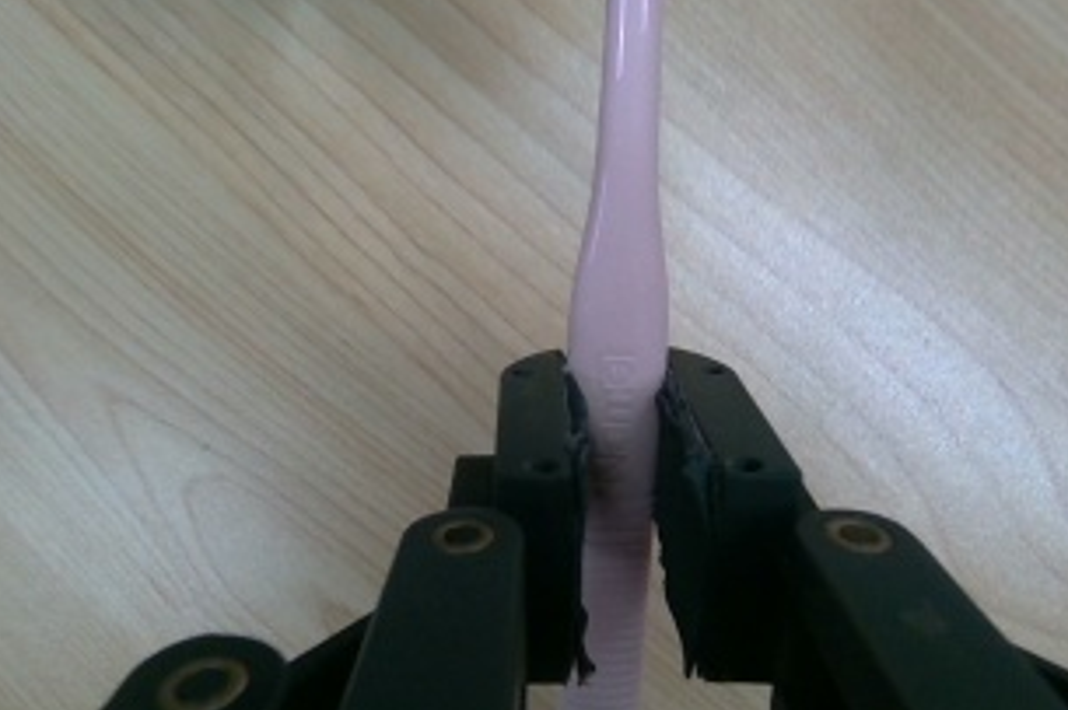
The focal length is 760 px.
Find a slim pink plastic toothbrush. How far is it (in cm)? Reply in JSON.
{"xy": [621, 295], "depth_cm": 8.6}
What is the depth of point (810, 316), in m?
0.161
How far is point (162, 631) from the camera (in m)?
0.176
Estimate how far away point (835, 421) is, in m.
0.160
